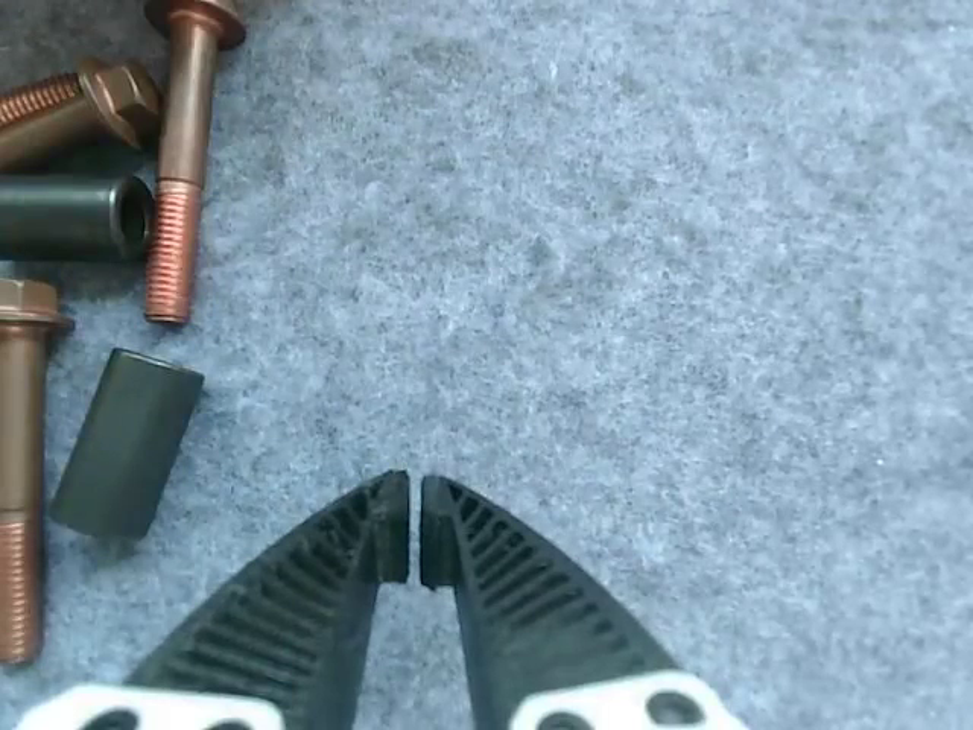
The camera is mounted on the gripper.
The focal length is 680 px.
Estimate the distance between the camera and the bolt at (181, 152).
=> 14.5 centimetres
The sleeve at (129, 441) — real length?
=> 3.6 centimetres
